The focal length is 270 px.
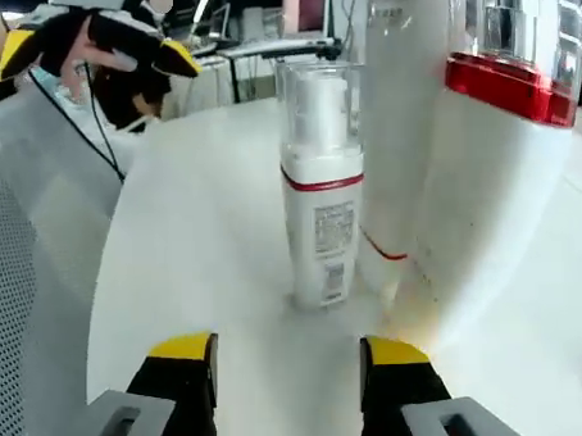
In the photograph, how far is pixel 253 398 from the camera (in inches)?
4.22

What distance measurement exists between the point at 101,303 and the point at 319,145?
0.583 feet

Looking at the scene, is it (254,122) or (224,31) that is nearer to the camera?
(254,122)

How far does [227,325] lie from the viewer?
14.1 centimetres

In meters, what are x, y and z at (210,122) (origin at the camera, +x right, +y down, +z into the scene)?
(-0.148, -0.177, 0.465)

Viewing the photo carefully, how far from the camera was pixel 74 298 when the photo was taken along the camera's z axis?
16.5 centimetres

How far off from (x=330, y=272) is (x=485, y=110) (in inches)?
3.66

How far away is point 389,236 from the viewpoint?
0.123 m

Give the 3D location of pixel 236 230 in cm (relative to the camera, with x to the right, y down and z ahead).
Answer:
(-4.3, 1.0, 20.9)

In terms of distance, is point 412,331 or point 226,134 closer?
point 412,331

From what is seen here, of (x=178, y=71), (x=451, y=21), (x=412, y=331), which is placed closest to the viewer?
(x=451, y=21)

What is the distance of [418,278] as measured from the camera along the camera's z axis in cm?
9.9

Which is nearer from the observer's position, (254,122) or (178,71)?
(178,71)

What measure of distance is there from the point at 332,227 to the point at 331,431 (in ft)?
0.302

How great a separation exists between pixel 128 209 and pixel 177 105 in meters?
1.758

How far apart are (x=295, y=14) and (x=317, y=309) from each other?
0.850 meters

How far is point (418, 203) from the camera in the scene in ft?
0.309

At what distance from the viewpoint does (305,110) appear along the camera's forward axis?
0.084 meters

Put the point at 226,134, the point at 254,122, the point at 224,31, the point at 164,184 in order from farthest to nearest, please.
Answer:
the point at 224,31
the point at 254,122
the point at 226,134
the point at 164,184

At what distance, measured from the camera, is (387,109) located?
0.101 meters

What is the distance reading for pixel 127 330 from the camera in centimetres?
13.6

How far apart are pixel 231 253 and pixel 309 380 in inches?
4.13

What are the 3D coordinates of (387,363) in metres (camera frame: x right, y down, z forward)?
(0.034, 0.051, 0.081)
